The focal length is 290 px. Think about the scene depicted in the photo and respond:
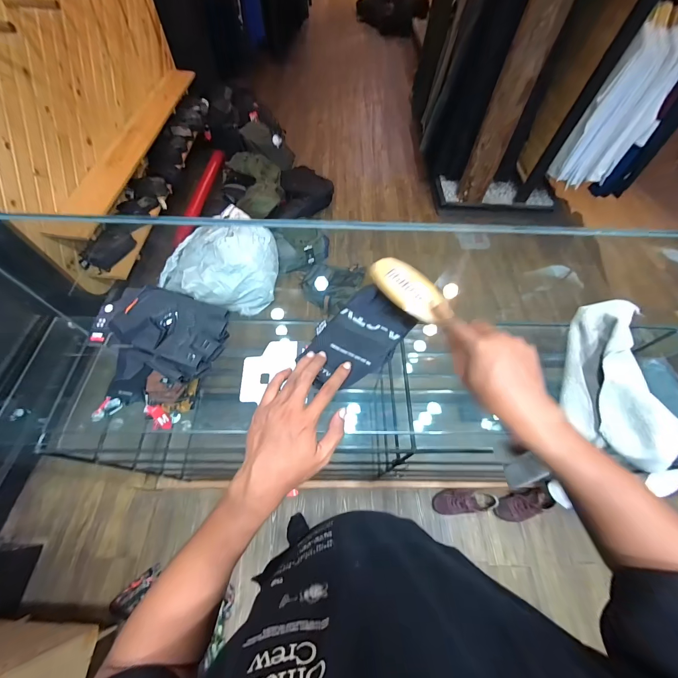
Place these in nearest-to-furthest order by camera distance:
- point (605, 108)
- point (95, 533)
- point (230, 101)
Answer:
point (95, 533) < point (605, 108) < point (230, 101)

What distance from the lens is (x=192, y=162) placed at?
2.06m

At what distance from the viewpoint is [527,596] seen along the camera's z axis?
119.2 cm

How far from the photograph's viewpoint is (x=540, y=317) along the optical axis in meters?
1.66

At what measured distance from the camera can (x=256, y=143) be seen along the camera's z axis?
2133 millimetres

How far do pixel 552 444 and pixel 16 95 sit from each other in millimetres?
1963

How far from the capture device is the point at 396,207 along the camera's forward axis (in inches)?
90.12

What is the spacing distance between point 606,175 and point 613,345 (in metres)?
2.44

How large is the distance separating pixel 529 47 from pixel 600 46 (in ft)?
1.46

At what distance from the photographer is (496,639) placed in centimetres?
21.7

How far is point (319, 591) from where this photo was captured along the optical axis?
299mm

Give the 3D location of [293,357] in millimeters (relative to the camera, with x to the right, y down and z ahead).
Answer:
(-63, 26, 410)

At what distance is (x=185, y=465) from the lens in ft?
4.02

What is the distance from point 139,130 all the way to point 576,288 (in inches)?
96.43

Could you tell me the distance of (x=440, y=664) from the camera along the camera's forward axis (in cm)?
19.8

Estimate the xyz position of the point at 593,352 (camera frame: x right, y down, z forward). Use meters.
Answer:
(0.360, 0.019, 0.415)

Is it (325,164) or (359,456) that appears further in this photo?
(325,164)

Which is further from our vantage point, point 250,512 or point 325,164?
point 325,164

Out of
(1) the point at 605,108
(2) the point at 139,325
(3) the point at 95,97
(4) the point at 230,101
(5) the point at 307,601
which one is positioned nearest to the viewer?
(5) the point at 307,601

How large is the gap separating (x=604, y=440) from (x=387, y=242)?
1.90 metres

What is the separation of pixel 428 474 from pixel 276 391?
123.5cm

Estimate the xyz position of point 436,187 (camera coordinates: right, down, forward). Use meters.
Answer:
(0.783, -1.219, 2.357)

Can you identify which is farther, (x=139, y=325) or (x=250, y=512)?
(x=139, y=325)
